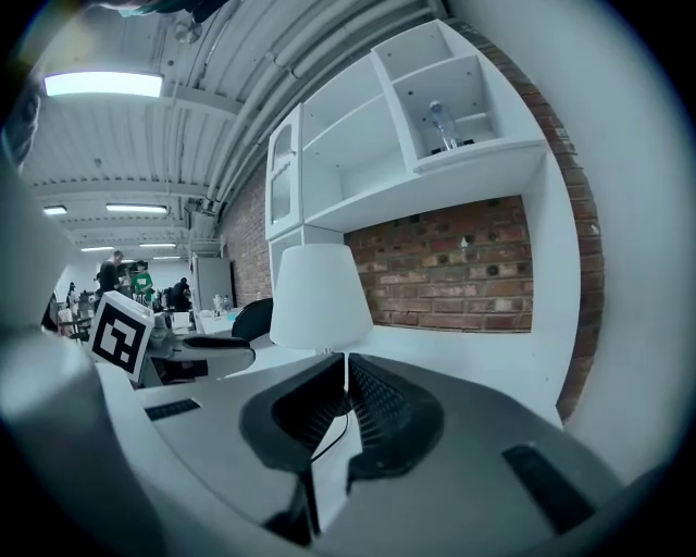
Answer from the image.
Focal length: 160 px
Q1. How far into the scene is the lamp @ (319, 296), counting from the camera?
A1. 25.9 cm

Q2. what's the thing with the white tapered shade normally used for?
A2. It's a lamp, used to light up the area around it.

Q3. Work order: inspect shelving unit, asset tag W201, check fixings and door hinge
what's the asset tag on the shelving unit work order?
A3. W201

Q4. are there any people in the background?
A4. Yes, over on the left.

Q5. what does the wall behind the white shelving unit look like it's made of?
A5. It looks like it's made of brick.

